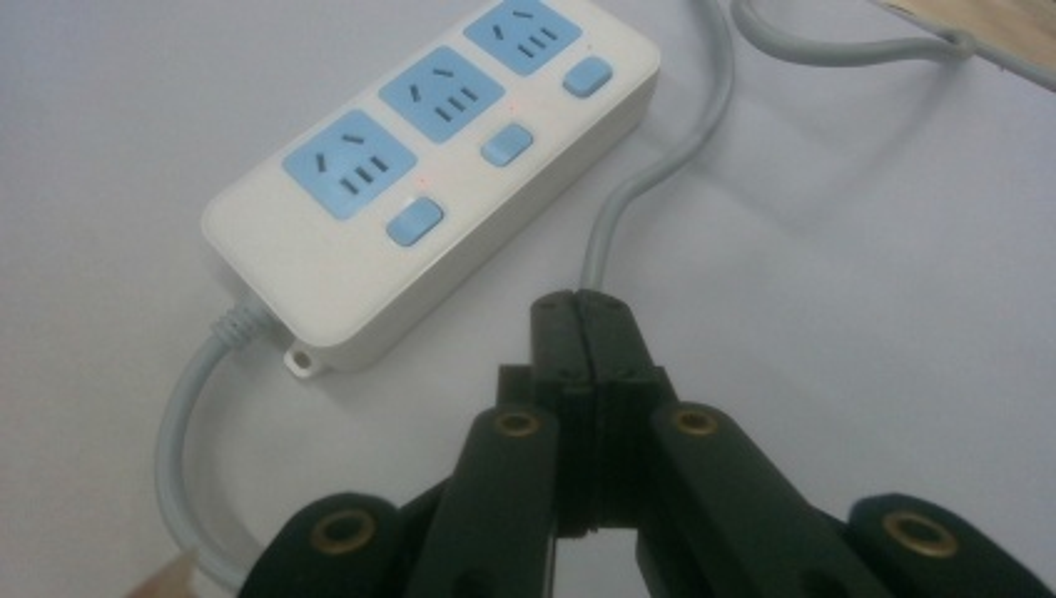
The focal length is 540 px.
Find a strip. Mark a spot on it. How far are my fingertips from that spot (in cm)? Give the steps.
Where the fingertips would meet: at (569, 340), depth ≈ 11.2 cm
Strip: at (437, 175), depth ≈ 18.0 cm
Ahead = object depth - fingertip depth = 18.0 - 11.2 = 6.8 cm
Right of the fingertips ≈ -3.8 cm
Down from the fingertips ≈ -5.0 cm
Distance = sqrt(ahead^2 + right^2 + down^2) = sqrt(6.8^2 + (-3.8)^2 + (-5.0)^2) = 9.3 cm
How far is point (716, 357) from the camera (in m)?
0.190
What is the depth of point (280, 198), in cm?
17.5
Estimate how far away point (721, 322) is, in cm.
19.4
